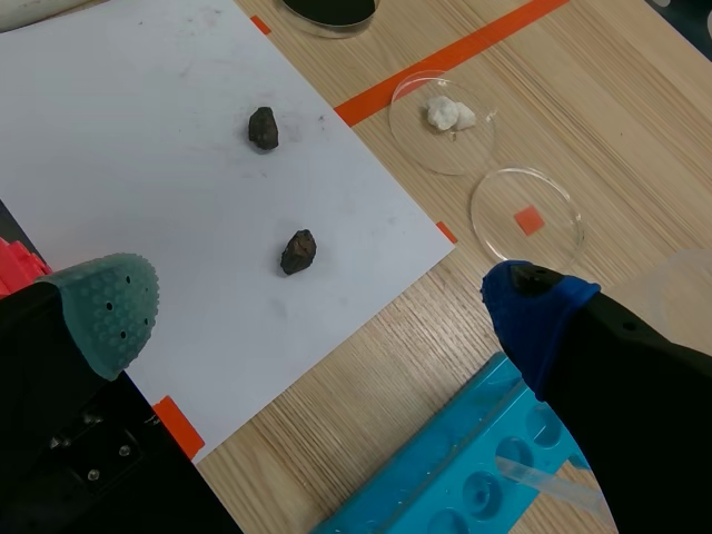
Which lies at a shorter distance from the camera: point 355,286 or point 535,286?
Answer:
Point 535,286.
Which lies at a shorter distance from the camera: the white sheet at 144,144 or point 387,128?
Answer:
The white sheet at 144,144.
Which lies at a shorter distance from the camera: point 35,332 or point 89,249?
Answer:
Point 35,332.
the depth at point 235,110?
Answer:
31.3 cm.
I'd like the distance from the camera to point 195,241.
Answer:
27.5 cm.
